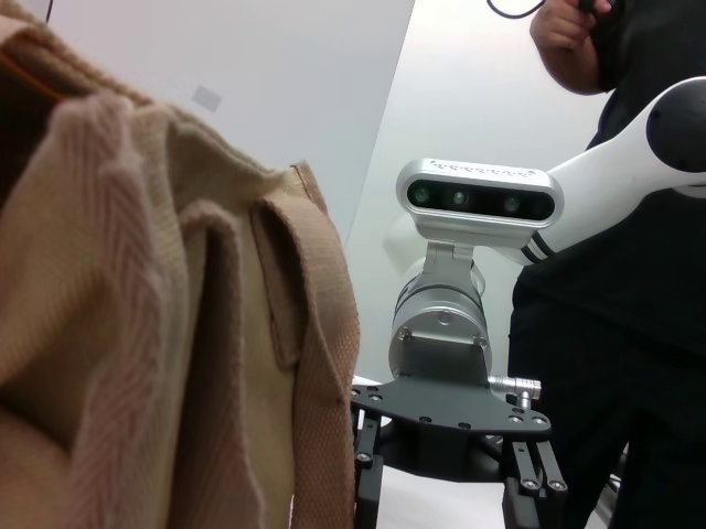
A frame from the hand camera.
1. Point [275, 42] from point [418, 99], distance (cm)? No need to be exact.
54
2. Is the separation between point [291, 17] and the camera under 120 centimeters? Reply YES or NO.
YES.
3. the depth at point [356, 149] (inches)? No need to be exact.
29
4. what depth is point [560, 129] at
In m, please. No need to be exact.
1.25
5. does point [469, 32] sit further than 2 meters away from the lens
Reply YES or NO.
NO.
